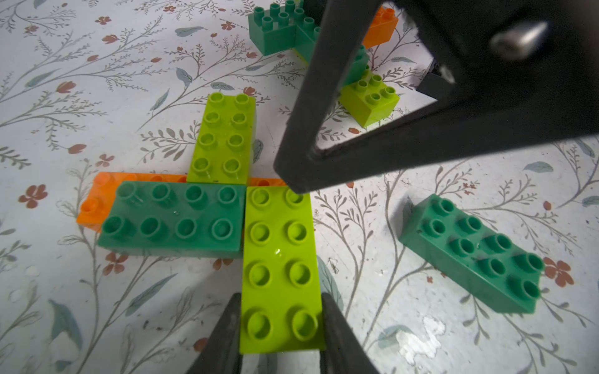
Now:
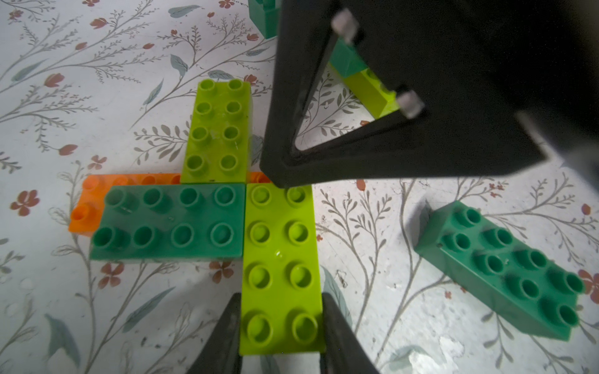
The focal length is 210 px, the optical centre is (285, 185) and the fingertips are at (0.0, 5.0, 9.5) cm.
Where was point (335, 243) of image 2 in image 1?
[327, 233]
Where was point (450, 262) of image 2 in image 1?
[430, 249]
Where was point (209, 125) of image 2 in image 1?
[216, 132]
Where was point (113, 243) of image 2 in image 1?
[121, 231]
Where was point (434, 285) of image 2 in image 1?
[417, 270]
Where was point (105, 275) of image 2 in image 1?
[110, 262]
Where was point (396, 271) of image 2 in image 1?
[383, 259]
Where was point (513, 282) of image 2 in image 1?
[483, 263]
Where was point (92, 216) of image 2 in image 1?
[100, 209]
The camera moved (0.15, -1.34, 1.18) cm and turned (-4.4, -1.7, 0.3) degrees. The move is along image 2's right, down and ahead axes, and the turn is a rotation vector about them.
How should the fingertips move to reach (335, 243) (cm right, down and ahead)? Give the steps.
Same point in image 1: (327, 233)
Lens distortion: small
With the camera's turn undone = (327, 233) rotated by (4.4, 1.7, -0.3) degrees = (333, 216)
Parallax in y = 216 - 243 = -27 px
Pixels from centre = 216 - 185 = 31 px
Depth = (focal length × move down - pixels from centre × move ahead) / parallax = (210 × (-1.34) - 31 × 1.18) / (-27) = (-281.4 - 36.58) / (-27) = -317.98 / (-27) = 11.8 cm
Right of the camera ≈ 2.8 cm
Down from the camera ≈ 3.1 cm
Offset = (right, down, depth) - fingertips = (2.8, 3.1, 11.8) - (0.0, 5.0, 9.5) = (2.8, -1.9, 2.3) cm
Would the fingertips close on that exact spot? no
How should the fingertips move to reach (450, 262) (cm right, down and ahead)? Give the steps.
Same point in image 1: (430, 249)
Lens distortion: small
With the camera's turn undone = (430, 249) rotated by (4.4, 1.7, -0.3) degrees = (437, 232)
Parallax in y = 232 - 262 = -30 px
Pixels from centre = 232 - 185 = 47 px
Depth = (focal length × move down - pixels from centre × move ahead) / parallax = (210 × (-1.34) - 47 × 1.18) / (-30) = (-281.4 - 55.46) / (-30) = -336.86 / (-30) = 11.2 cm
Right of the camera ≈ 8.9 cm
Down from the camera ≈ 3.9 cm
Offset = (right, down, depth) - fingertips = (8.9, 3.9, 11.2) - (0.0, 5.0, 9.5) = (8.9, -1.1, 1.7) cm
Would the fingertips close on that exact spot? no
